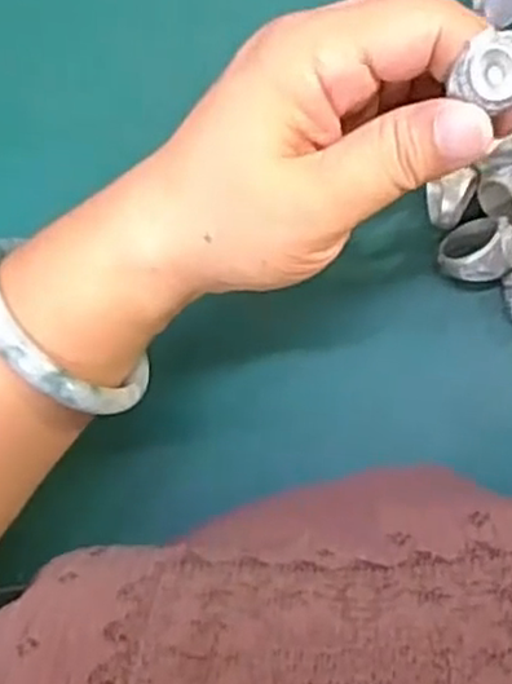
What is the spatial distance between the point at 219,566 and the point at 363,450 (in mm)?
118

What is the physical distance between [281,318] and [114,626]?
0.160 meters

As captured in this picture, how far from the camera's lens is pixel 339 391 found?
352mm

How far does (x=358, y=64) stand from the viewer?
9.10 inches

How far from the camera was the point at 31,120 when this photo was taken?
391mm

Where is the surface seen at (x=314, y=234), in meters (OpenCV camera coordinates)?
(0.017, -0.030, 0.240)

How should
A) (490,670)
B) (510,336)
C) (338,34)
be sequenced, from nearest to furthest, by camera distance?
(490,670), (338,34), (510,336)

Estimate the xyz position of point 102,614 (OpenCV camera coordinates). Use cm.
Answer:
(-4.4, 7.7, 23.1)

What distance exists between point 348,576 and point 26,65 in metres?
0.276

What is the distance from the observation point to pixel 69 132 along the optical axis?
0.387 metres

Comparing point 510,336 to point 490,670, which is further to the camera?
point 510,336

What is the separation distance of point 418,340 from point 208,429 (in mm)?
96

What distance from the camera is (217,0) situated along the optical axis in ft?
1.254

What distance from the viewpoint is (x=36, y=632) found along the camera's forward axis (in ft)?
0.750

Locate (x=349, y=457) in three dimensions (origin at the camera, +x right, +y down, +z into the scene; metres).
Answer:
(0.040, 0.049, 0.353)

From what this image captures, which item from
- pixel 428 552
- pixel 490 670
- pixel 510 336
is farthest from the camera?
pixel 510 336

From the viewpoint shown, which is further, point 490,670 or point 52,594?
point 52,594

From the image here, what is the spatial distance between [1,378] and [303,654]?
12.5cm

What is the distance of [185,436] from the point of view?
1.172 feet

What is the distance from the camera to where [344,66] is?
231 mm

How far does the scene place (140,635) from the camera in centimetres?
22.1

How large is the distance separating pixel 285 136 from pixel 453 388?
0.484 feet

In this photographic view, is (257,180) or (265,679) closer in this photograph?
(265,679)
